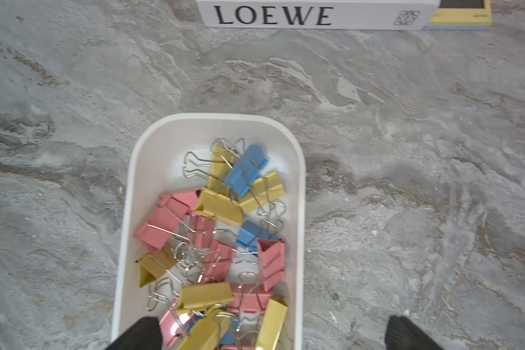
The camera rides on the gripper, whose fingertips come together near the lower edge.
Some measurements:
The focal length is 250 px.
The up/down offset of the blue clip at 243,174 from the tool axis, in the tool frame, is 0.023 meters down.
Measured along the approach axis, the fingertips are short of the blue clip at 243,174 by 0.190 meters.
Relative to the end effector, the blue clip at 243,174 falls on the left.
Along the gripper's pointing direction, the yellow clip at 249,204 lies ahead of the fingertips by 0.177 meters.
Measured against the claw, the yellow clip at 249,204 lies left.
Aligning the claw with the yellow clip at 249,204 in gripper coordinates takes 0.031 meters to the left and 0.050 meters down.
